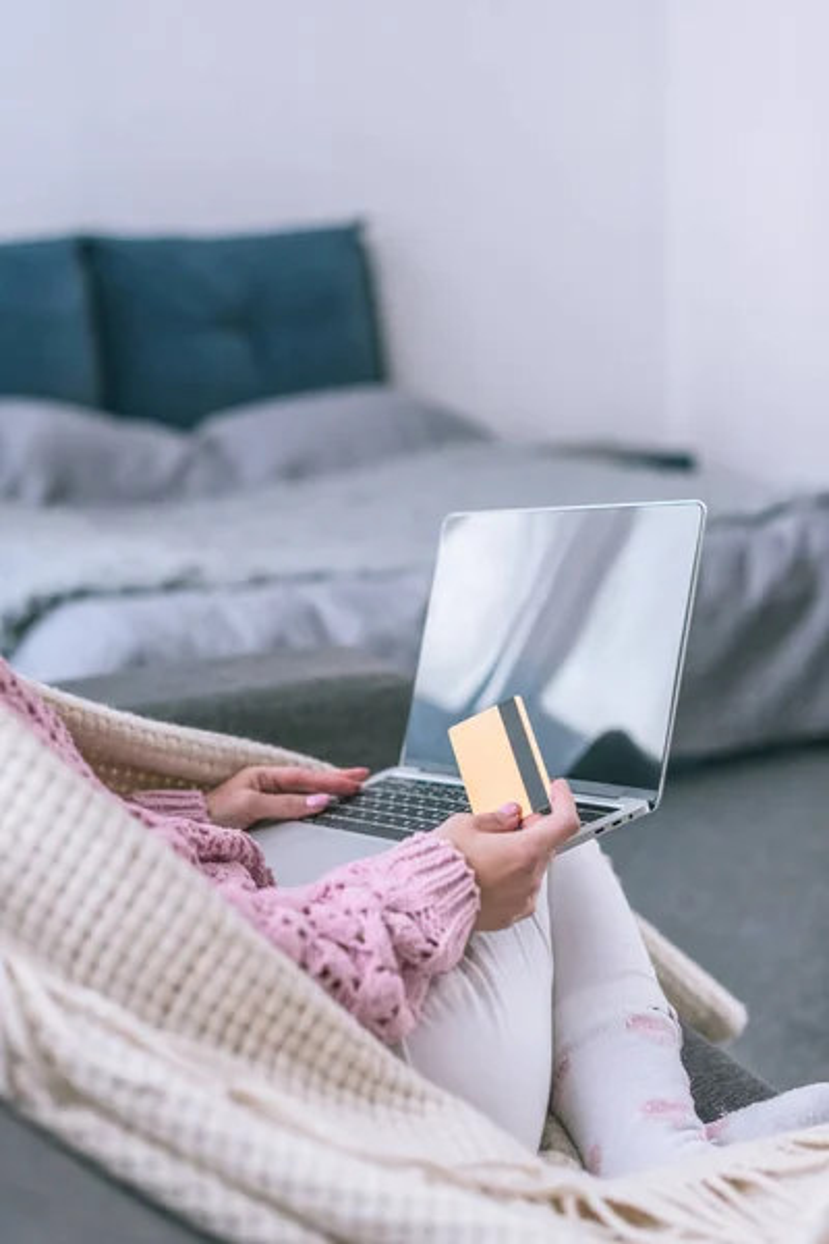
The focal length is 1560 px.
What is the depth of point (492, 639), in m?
1.115
